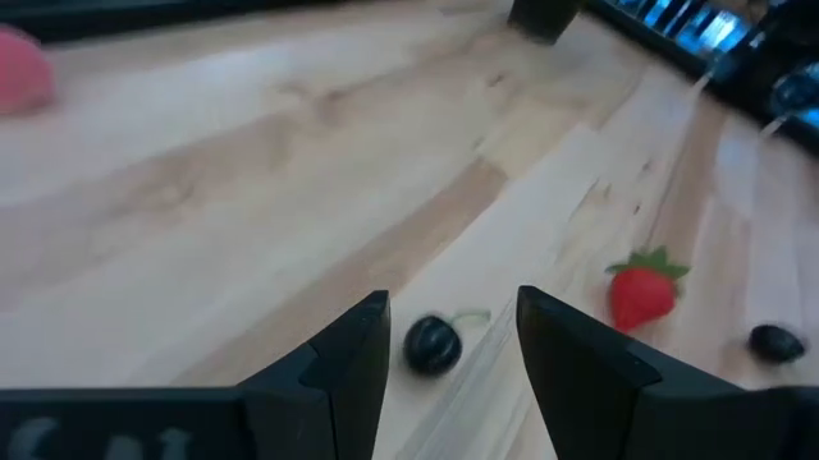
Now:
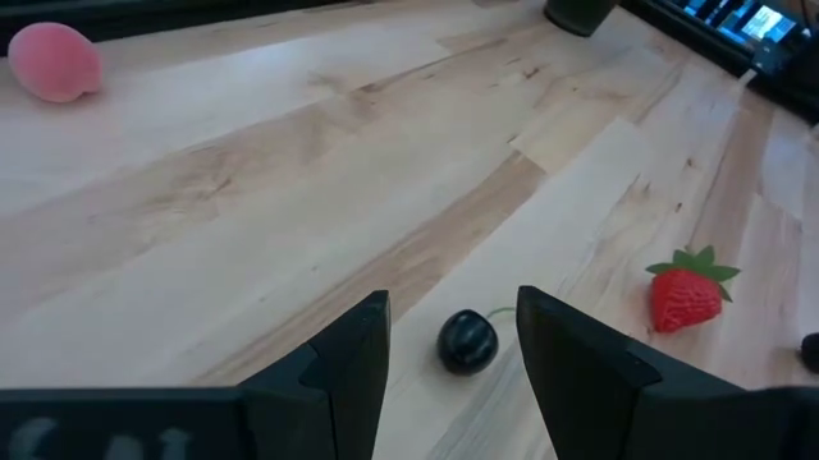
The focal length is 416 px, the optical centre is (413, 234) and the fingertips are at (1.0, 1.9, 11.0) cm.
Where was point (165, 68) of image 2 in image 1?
[122, 76]
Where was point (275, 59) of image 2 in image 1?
[236, 67]
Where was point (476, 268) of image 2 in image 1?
[441, 273]
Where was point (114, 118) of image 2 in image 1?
[68, 126]
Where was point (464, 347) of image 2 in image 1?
[428, 351]
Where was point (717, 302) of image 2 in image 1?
[672, 298]
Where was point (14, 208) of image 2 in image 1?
out of view
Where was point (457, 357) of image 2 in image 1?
[422, 360]
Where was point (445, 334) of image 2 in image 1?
[411, 338]
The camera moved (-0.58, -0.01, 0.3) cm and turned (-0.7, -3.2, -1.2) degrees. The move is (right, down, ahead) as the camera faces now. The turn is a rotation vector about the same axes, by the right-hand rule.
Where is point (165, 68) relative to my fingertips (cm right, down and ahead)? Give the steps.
Match in image 1: (122, 76)
Lens distortion: small
Corrected for the turn = (122, 76) rotated by (0.7, 3.2, 1.2) degrees = (157, 70)
Shift in x = 157 − 165 = -8 px, too small to triangulate
Depth by eye ≈ 23.5 cm
Right of the camera ≈ -14.2 cm
Down from the camera ≈ -9.5 cm
Offset = (right, down, depth) − fingertips = (-14.2, -9.5, 23.5) − (1.0, 1.9, 11.0) = (-15.2, -11.4, 12.5) cm
Is that point where the fingertips would close? no
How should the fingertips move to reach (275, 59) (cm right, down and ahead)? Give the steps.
Match in image 1: (236, 67)
Lens distortion: small
Corrected for the turn = (236, 67) rotated by (0.7, 3.2, 1.2) degrees = (266, 61)
Shift in x = 266 − 275 = -9 px, too small to triangulate
Depth by eye ≈ 27.1 cm
Right of the camera = (x − centre x) × depth ÷ focal length = (275 − 413) × 27.1 ÷ 416 = -9.0 cm
Down from the camera = (y − centre y) × depth ÷ focal length = (59 − 234) × 27.1 ÷ 416 = -11.4 cm
Offset = (right, down, depth) − fingertips = (-9.0, -11.4, 27.1) − (1.0, 1.9, 11.0) = (-10.0, -13.3, 16.1) cm
Is that point where the fingertips would close? no
